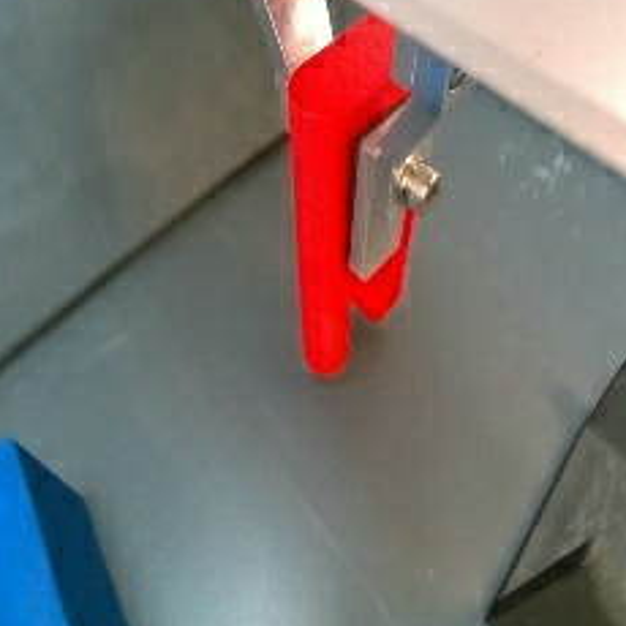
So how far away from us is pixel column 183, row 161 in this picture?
~242 mm

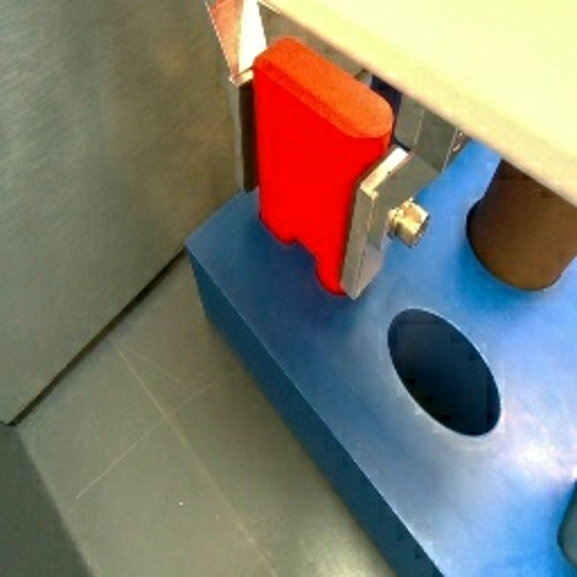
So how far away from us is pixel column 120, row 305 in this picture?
~199 mm

